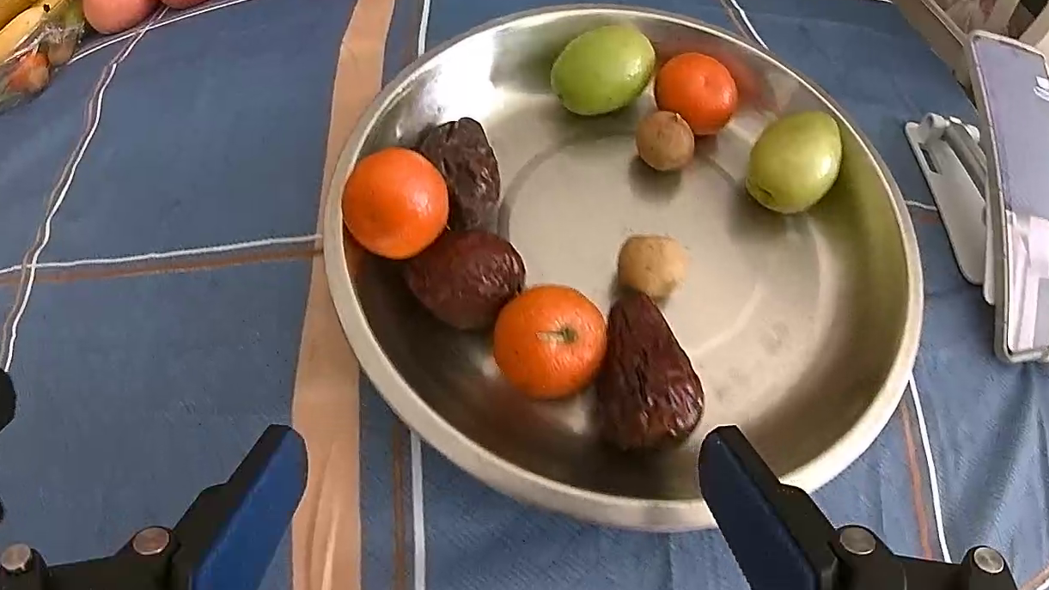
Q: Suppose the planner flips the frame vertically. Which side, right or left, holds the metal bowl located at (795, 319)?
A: Right
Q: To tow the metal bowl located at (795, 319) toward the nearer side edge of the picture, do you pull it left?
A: No
